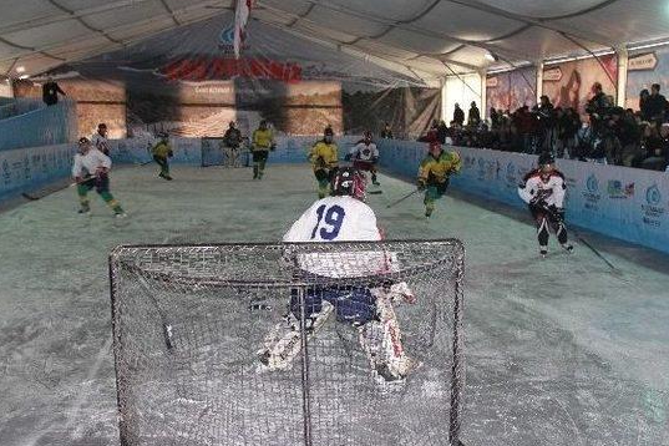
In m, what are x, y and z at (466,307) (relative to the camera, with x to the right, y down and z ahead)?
(1.51, 0.96, 6.97)

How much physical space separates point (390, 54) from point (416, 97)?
375 cm

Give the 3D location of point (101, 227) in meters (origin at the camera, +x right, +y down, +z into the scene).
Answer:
(-4.70, 0.09, 12.16)

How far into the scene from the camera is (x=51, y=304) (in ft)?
23.1

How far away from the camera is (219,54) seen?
29531mm

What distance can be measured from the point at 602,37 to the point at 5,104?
19.9 meters

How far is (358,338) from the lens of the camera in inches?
202

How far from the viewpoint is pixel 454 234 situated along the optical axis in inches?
448

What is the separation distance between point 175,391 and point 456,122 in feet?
68.3

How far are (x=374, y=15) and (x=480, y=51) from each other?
4927 mm

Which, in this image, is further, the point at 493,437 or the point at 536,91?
the point at 536,91

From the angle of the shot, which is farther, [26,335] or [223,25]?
[223,25]

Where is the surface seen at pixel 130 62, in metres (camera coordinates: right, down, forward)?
(-9.69, -7.60, 28.40)

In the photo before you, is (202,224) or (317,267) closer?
(317,267)

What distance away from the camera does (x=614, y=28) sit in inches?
589

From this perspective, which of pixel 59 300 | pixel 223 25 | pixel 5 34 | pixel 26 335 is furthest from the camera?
pixel 223 25

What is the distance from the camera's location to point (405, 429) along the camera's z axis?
4.22 m

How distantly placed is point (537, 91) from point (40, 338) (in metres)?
19.1

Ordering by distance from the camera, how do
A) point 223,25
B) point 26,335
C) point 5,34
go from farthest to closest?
point 223,25 → point 5,34 → point 26,335

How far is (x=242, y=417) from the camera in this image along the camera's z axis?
14.3 ft

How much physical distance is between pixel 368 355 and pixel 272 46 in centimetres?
2658

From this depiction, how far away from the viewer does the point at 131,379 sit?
382cm

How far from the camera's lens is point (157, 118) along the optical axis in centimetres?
2911
